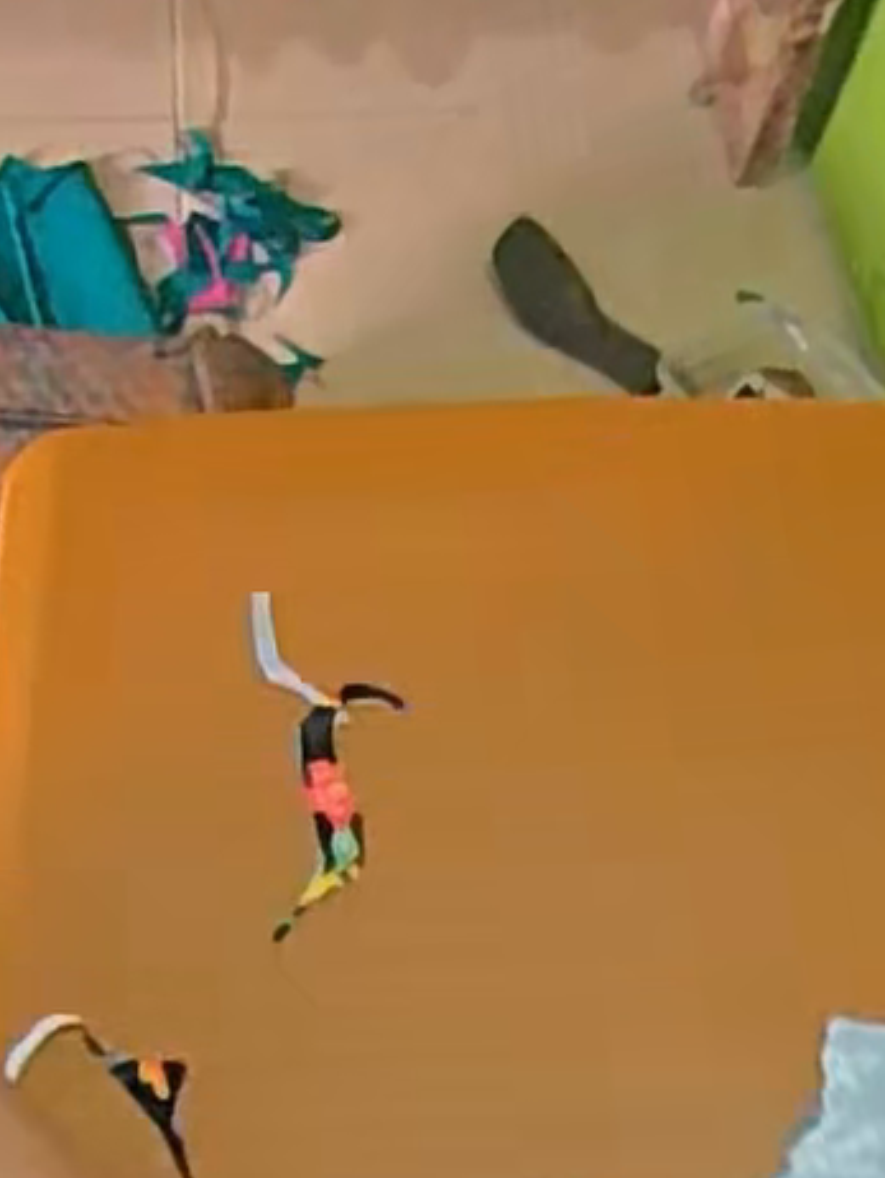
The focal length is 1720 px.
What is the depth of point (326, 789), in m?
0.595
